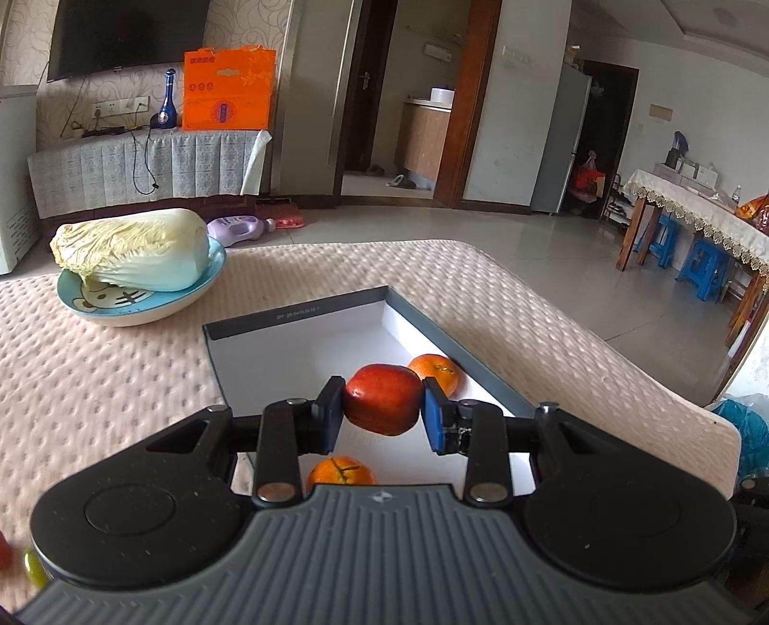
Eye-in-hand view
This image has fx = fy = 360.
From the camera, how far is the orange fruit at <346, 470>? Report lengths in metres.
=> 0.17
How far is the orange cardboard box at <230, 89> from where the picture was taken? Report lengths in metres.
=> 1.26
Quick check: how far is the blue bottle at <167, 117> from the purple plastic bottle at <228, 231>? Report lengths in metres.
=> 0.73
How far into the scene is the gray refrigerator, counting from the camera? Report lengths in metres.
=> 2.64
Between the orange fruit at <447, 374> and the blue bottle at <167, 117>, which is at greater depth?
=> blue bottle
